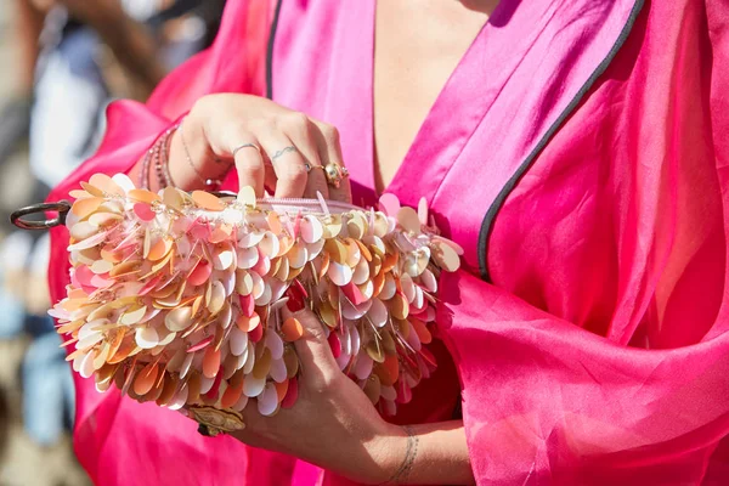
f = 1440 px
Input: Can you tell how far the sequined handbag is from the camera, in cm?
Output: About 83.8 centimetres.
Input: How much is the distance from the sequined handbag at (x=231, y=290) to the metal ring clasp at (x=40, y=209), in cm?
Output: Around 12.9 centimetres, point to point.
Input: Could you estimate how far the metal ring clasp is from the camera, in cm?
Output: Somewhere near 86.3 centimetres.
